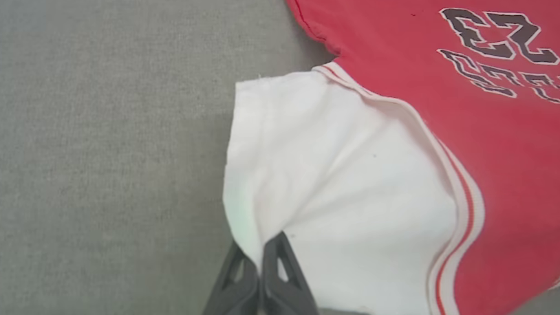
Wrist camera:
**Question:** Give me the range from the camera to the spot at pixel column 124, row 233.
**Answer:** ~19.5 centimeters

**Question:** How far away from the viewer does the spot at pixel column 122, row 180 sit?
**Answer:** ~21.2 centimeters

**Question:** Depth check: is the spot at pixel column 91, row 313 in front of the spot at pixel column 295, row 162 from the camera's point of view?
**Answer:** No

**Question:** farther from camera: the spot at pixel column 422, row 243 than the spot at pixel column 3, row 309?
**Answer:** No

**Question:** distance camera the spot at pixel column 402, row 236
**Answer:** ~14.6 centimeters

